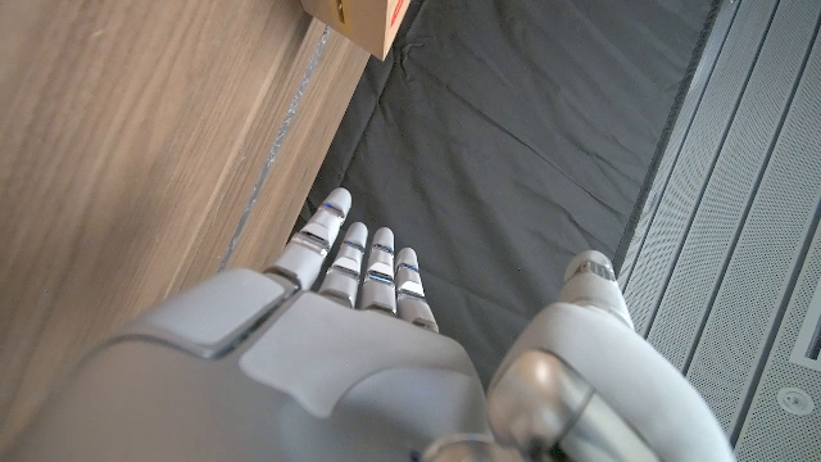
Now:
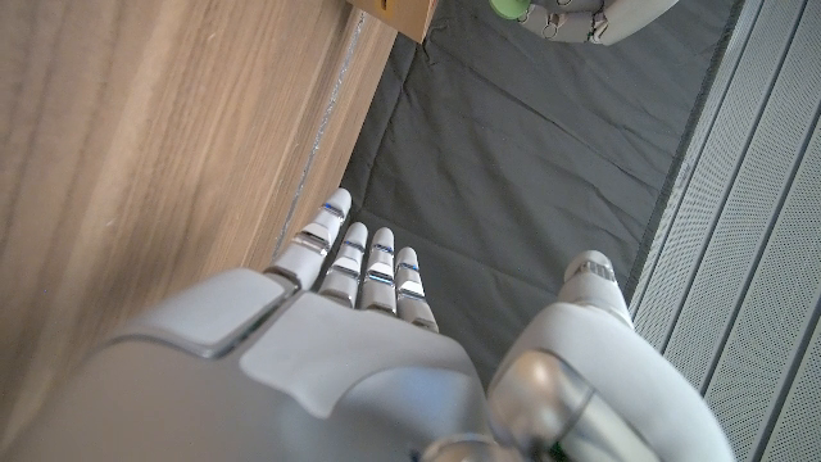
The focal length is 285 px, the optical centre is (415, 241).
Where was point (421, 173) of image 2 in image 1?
[394, 190]
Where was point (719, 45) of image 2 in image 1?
[682, 84]
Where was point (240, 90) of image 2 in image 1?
[151, 98]
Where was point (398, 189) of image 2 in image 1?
[370, 204]
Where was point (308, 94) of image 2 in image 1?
[256, 104]
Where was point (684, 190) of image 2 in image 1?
[651, 219]
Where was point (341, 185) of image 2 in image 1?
[310, 197]
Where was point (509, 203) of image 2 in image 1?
[483, 224]
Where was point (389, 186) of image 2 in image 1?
[360, 201]
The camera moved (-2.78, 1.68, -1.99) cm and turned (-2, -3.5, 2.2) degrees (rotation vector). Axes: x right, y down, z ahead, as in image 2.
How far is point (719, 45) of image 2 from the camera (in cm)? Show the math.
Match in image 1: (682, 84)
Lens distortion: small, but non-square pixels can throw off triangulation
Depth by eye ≈ 81.6 cm
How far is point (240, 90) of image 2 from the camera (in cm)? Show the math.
Match in image 1: (151, 98)
Lens distortion: small, but non-square pixels can throw off triangulation
Depth by eye ≈ 19.0 cm
